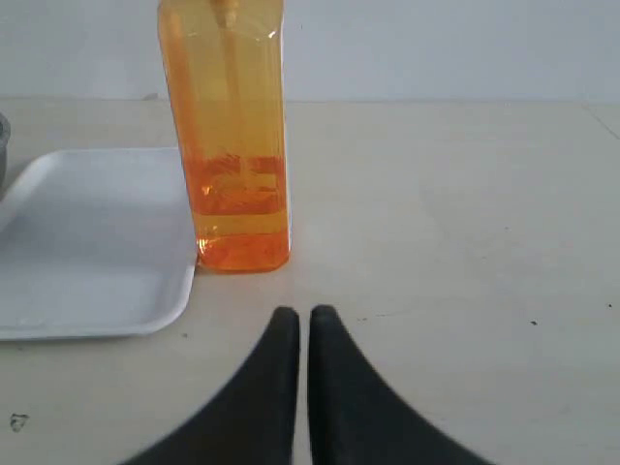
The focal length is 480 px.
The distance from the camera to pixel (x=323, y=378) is 8.4 centimeters.
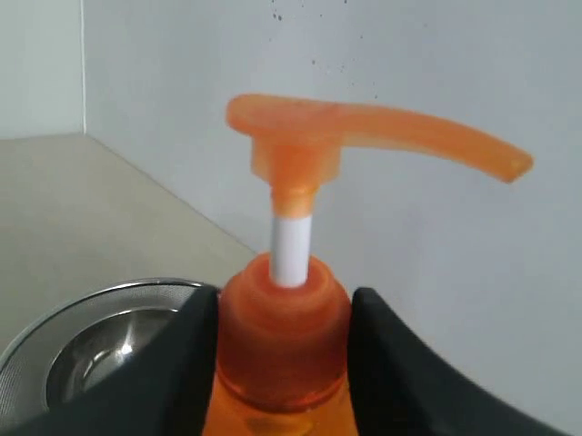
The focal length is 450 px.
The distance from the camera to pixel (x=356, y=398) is 10.6 centimeters.
